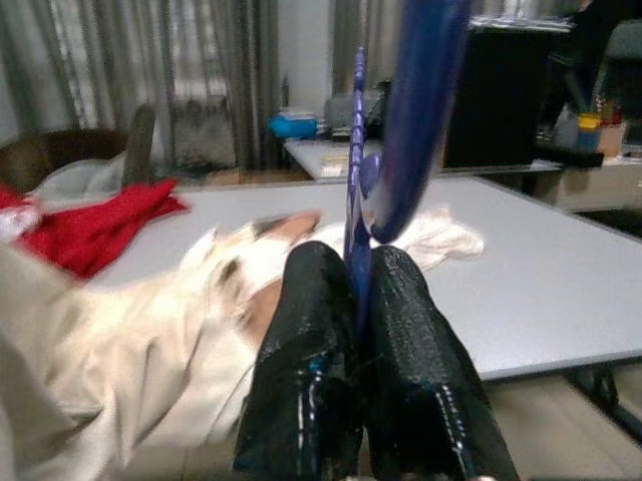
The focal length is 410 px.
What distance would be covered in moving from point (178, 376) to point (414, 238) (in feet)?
1.117

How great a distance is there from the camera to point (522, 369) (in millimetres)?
339

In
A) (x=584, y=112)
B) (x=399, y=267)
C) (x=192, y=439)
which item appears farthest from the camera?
(x=584, y=112)

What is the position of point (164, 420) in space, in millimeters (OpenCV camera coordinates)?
(-99, 114, 258)

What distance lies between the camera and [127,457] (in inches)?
9.45

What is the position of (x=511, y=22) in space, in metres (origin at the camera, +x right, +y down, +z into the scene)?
(0.469, -0.535, 1.005)

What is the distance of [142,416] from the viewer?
25.9 cm

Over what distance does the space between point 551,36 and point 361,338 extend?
1160 mm

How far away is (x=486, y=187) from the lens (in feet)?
2.816

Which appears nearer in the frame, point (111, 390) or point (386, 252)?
point (386, 252)

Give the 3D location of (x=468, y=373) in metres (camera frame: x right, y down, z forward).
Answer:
(0.022, 0.020, 0.062)

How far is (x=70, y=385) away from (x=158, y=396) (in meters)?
0.066

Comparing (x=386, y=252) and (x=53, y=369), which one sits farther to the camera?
(x=53, y=369)

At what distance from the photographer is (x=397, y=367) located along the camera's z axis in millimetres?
61

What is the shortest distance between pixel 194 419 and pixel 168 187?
642 mm

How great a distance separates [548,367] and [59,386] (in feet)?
1.226

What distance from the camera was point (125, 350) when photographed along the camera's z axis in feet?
1.017

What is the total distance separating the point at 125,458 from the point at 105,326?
0.135 meters

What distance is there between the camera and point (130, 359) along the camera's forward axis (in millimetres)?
305

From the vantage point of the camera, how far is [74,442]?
0.800 feet

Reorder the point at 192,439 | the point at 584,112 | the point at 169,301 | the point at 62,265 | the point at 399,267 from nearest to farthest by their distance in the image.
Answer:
the point at 399,267
the point at 192,439
the point at 169,301
the point at 62,265
the point at 584,112

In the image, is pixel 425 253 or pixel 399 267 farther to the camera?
pixel 425 253

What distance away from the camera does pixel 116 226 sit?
2.075 feet
